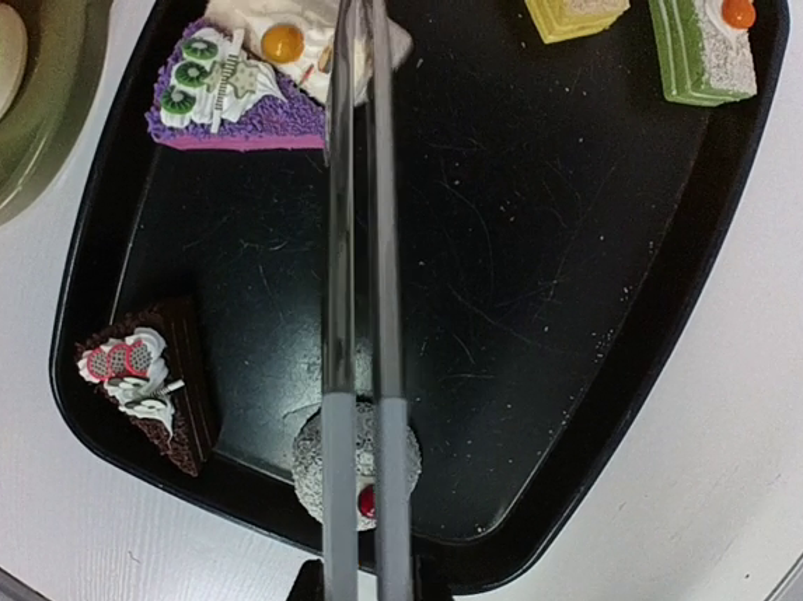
### A curtain drawn across the picture starting from the left side would cover which first, the chocolate wedge cake seen at (142,360) or the white ball cake seen at (307,444)?
the chocolate wedge cake

### To tow the white ball cake seen at (307,444) over to the chocolate wedge cake seen at (142,360), which way should the robot drag it, left or right?
left

### Starting from the centre of the picture, which direction leads away from the black tray seen at (569,199), left or right?
left

### Drawing a vertical line through the green layered cake seen at (702,42), how many of the yellow cake seen at (562,20) and the green layered cake seen at (702,42) lie strictly to its right in the picture: one or none?
none

